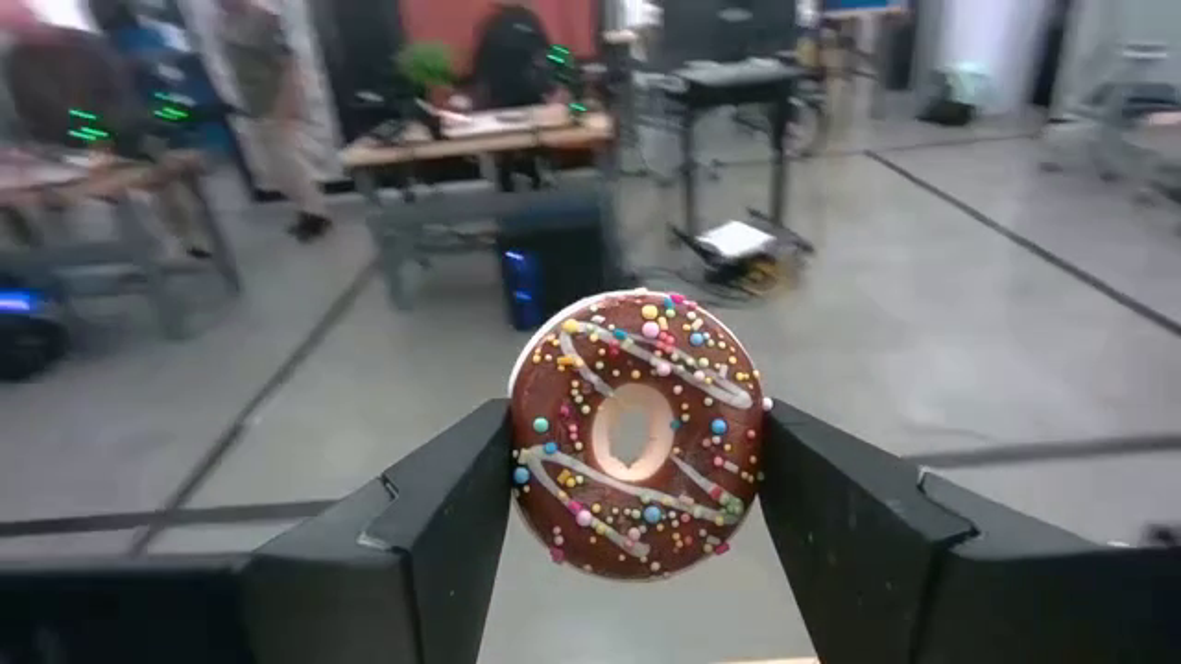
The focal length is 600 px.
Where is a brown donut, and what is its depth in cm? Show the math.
Pixel: (633, 351)
Opposite edges: (639, 290), (639, 578)
Span in pixels = 578 - 290 = 288 px
Real span: about 4.7 cm
Distance from the camera = focal length * real span / span in pixels = 600 * 4.7 / 288 = 9.8 cm
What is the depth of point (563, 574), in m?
1.628
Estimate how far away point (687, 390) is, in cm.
9.8
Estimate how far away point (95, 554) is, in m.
1.833
